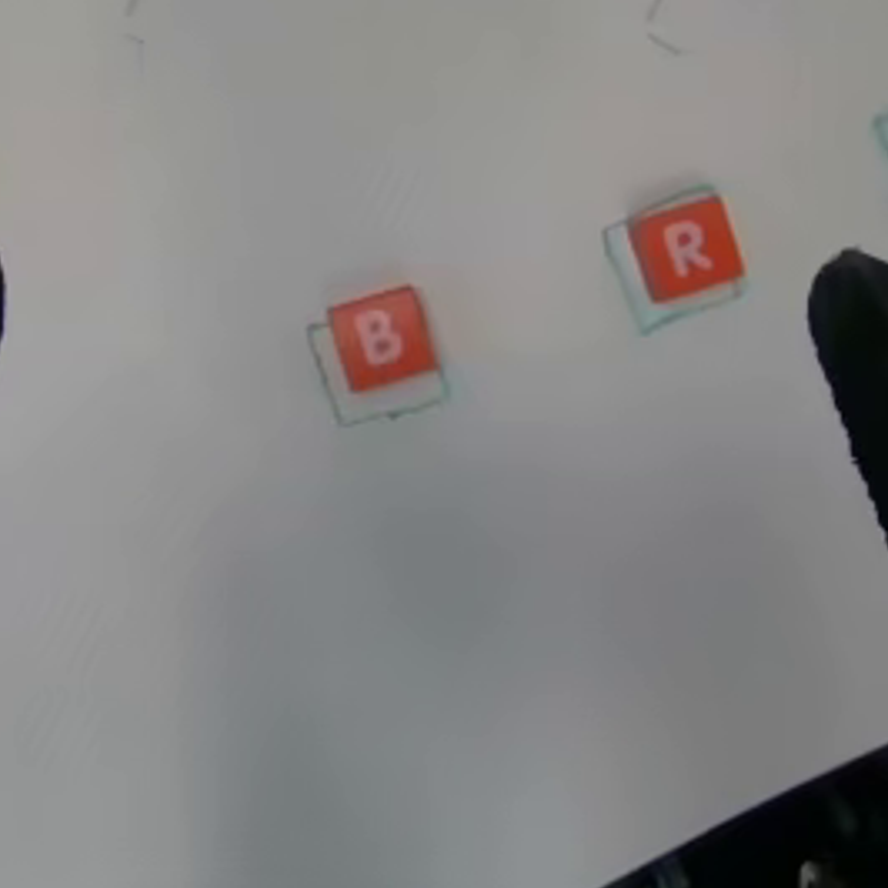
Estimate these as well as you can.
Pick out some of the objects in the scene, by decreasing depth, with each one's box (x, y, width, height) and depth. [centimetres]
red letter block: [631, 197, 113, 107]; 36.4 cm
red letter block: [327, 287, 110, 107]; 35.9 cm

